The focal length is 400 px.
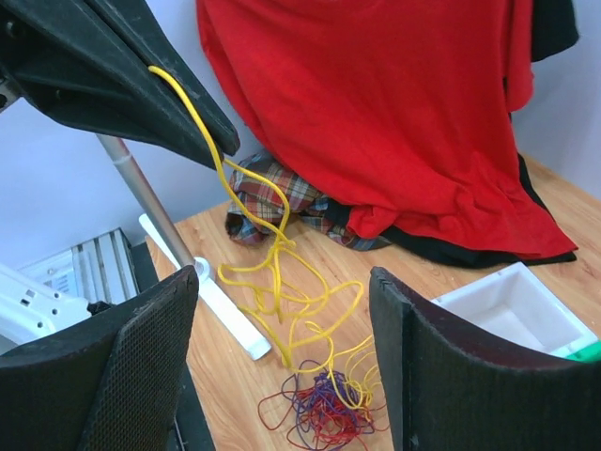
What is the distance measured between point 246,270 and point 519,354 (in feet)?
1.98

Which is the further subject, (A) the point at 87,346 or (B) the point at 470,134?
(B) the point at 470,134

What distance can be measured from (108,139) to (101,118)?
0.31 meters

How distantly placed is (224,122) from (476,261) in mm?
541

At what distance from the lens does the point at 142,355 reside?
9.6cm

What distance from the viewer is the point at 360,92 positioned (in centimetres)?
60.0

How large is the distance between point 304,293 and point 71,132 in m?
0.43

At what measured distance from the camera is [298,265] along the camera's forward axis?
0.65m

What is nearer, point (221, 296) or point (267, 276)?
point (221, 296)

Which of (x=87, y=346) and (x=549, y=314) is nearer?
(x=87, y=346)

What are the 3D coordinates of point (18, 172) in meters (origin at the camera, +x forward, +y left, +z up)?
(0.613, 0.433, 0.081)

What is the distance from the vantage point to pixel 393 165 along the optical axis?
626 mm

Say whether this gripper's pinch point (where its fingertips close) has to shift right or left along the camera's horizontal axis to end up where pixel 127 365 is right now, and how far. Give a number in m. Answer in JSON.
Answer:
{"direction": "left", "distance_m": 0.032}

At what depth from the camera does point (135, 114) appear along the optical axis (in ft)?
0.50

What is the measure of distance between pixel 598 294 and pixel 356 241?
1.135 feet

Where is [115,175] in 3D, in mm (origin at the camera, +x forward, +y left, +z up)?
(690, 317, 86)

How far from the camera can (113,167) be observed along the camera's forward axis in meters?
0.68

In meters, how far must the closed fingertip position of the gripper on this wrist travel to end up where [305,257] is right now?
0.52

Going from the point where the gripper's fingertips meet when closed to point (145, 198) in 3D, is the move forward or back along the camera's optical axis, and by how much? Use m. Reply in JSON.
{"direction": "forward", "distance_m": 0.355}

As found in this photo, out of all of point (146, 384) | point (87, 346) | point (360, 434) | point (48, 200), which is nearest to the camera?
point (87, 346)

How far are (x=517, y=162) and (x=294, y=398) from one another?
50.1cm

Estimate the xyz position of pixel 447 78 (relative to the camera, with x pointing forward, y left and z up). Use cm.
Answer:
(57.4, -21.0, 21.0)

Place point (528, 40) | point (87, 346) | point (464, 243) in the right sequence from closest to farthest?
point (87, 346) < point (528, 40) < point (464, 243)

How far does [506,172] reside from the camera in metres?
0.67

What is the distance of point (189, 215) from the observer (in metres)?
0.81

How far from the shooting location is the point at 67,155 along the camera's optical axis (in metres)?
0.63

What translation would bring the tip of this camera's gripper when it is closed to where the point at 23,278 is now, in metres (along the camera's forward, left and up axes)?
(0.251, 0.271, -0.034)
